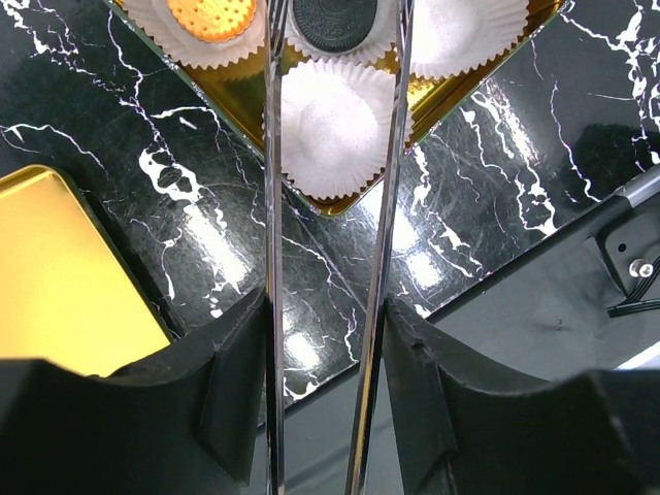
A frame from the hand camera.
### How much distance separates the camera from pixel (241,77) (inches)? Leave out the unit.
9.2

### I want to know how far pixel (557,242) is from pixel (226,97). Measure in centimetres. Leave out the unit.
24.1

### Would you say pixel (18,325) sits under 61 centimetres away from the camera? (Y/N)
Y

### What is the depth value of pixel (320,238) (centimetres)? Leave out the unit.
27.1

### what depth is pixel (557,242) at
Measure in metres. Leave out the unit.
0.283

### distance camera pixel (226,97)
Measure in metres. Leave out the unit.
0.230

